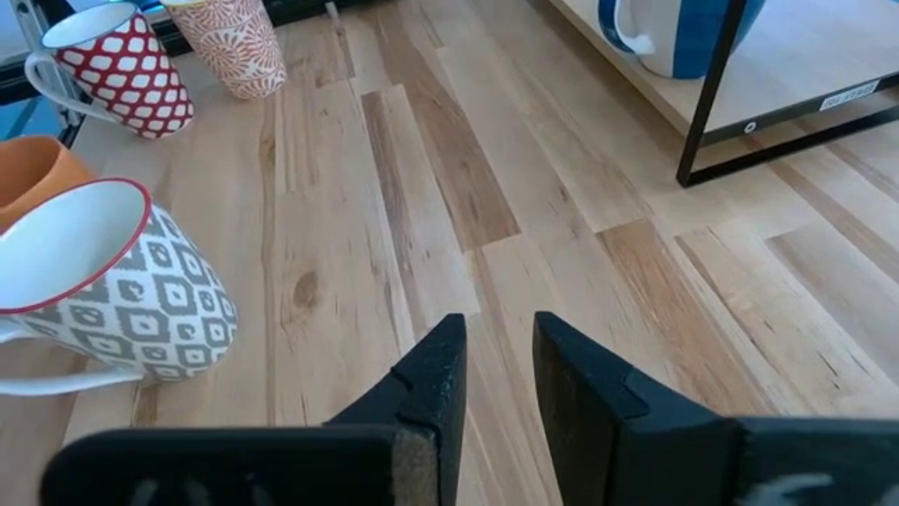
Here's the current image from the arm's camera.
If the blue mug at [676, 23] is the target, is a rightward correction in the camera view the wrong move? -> no
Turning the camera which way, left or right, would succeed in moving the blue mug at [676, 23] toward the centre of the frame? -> right
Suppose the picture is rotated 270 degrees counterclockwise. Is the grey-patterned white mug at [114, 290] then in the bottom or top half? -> top
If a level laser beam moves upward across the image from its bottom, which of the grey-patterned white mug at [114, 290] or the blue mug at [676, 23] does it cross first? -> the grey-patterned white mug
